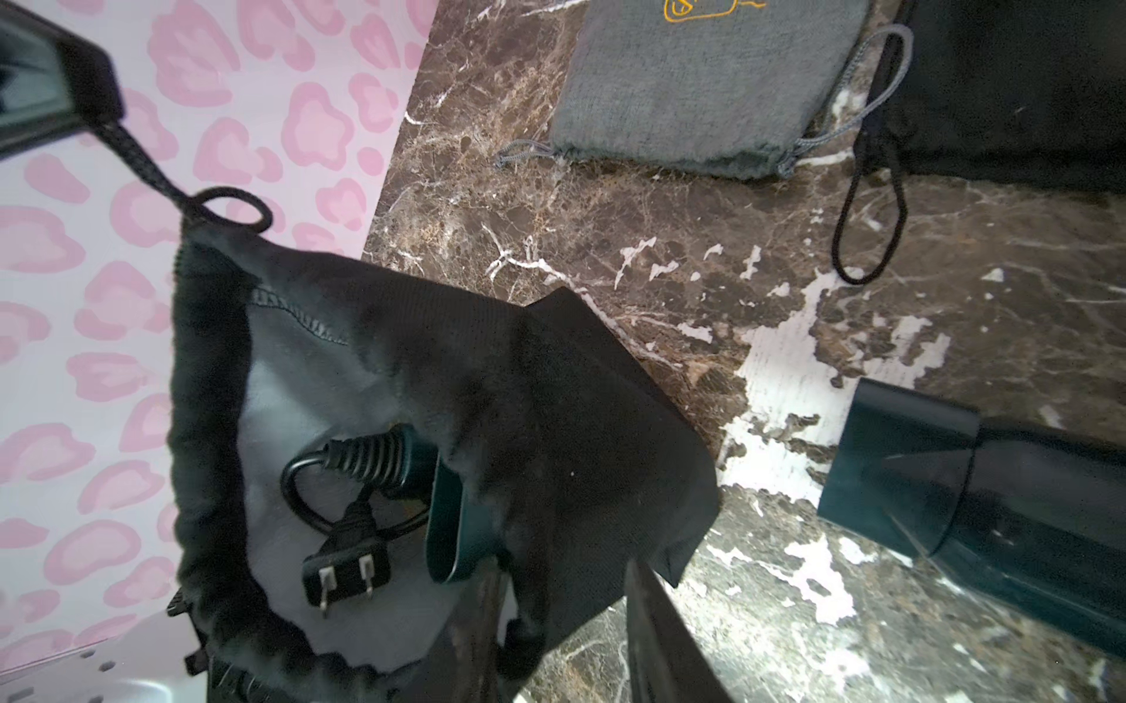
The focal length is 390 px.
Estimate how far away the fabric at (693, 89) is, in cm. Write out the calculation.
True size ≈ 18.0 cm
Edges: (563, 89), (830, 89)
Size in the image = 830 - 563 = 267 px
Depth = focal length * true size / size in the image = 390 * 18.0 / 267 = 26.3 cm
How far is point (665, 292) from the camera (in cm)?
27.1
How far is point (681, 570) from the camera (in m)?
0.229
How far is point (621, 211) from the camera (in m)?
0.298
